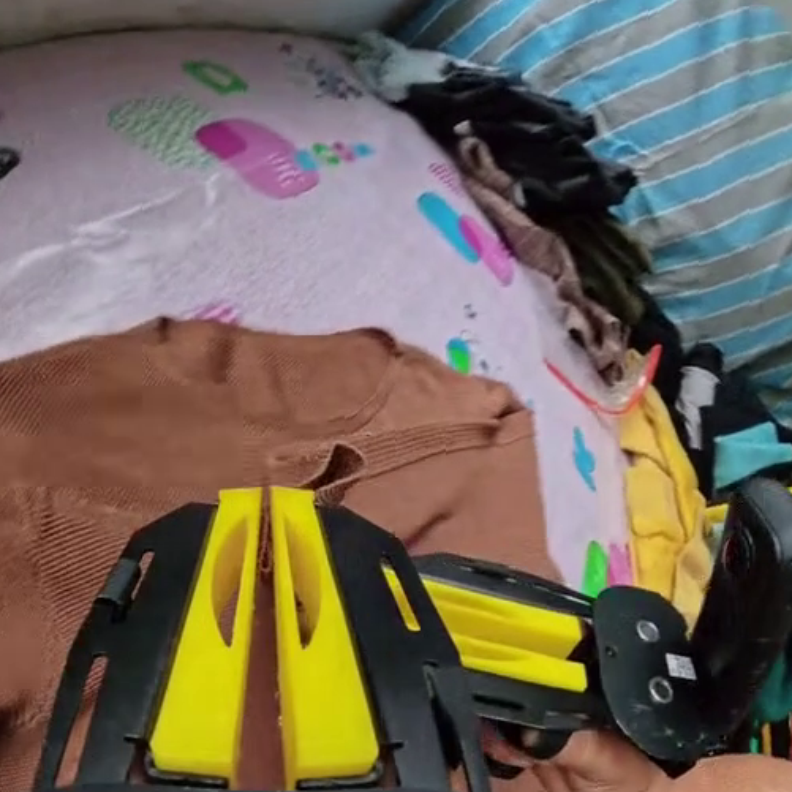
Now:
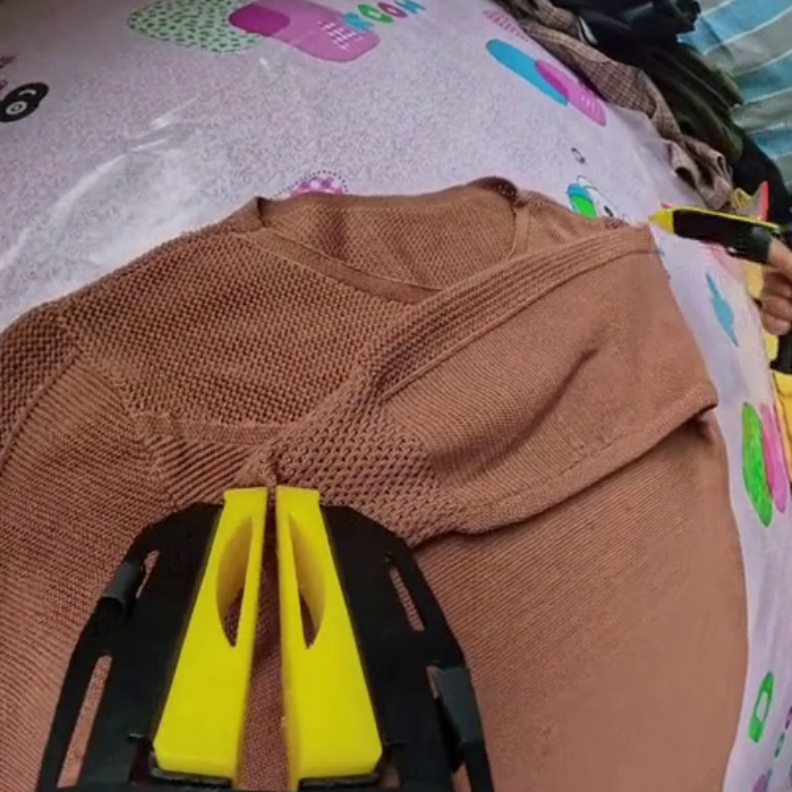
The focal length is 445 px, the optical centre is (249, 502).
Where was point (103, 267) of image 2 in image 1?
[18, 348]
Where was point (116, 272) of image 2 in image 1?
[27, 356]
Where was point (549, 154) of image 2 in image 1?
[440, 309]
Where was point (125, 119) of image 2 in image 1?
[75, 212]
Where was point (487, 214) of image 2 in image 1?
[363, 359]
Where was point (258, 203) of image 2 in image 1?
[162, 320]
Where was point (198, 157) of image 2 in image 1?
[125, 265]
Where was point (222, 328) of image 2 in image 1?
[104, 423]
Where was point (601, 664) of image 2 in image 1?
hidden
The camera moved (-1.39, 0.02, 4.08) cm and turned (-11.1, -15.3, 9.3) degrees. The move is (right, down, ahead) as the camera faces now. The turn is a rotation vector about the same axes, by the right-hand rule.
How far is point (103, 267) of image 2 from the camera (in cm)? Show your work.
In image 1: (18, 348)
Lens distortion: too large to triangulate
Estimated depth ≈ 20.5 cm
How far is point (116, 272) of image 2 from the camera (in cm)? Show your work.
In image 1: (27, 356)
Lens distortion: too large to triangulate
Estimated depth ≈ 19.8 cm
